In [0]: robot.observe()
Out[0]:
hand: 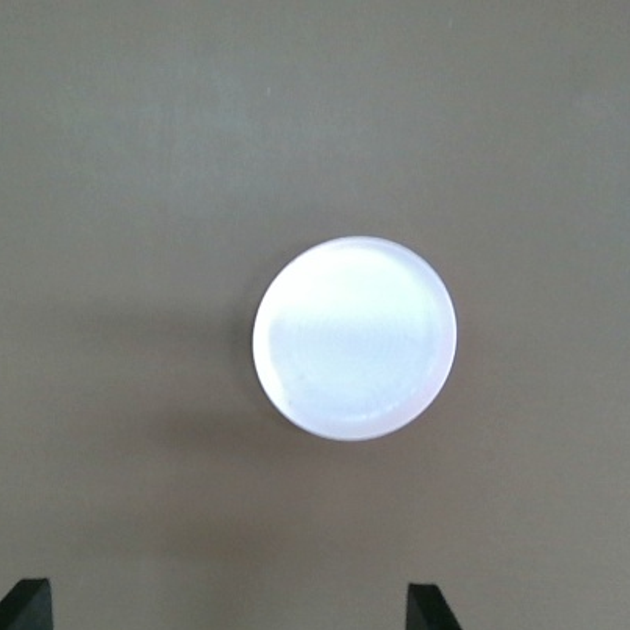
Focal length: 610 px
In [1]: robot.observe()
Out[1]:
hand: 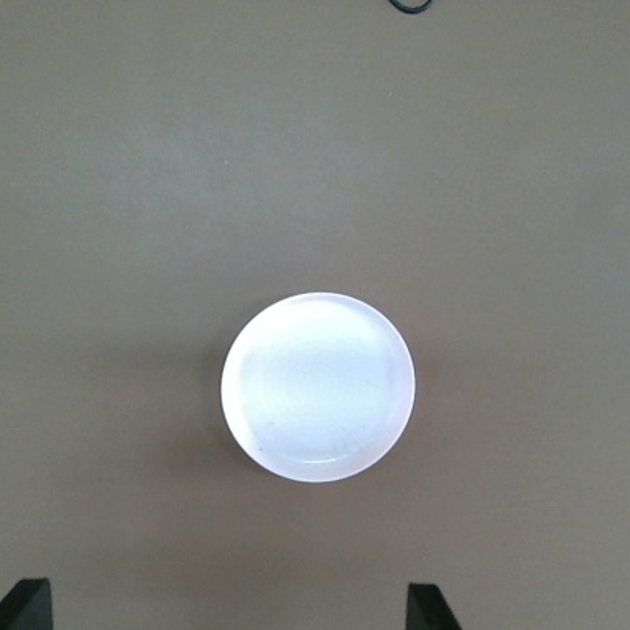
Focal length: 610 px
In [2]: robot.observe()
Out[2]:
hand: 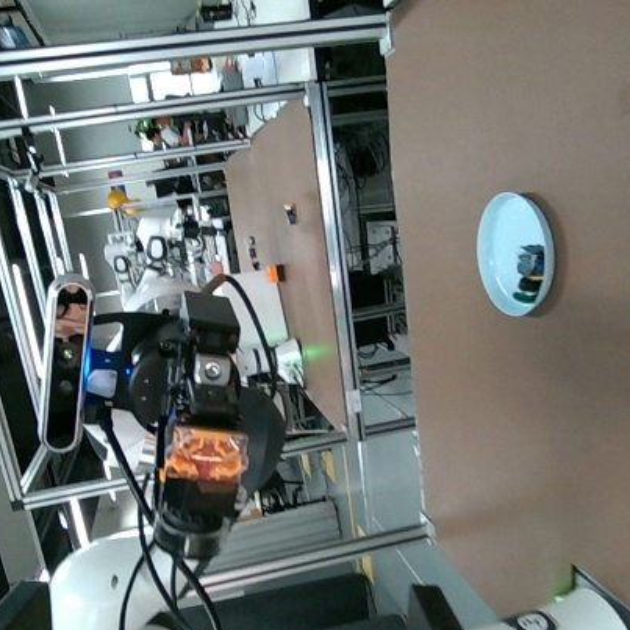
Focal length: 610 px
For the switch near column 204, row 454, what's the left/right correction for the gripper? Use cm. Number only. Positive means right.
-2.0

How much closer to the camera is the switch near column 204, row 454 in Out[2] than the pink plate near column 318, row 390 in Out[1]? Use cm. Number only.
31.5

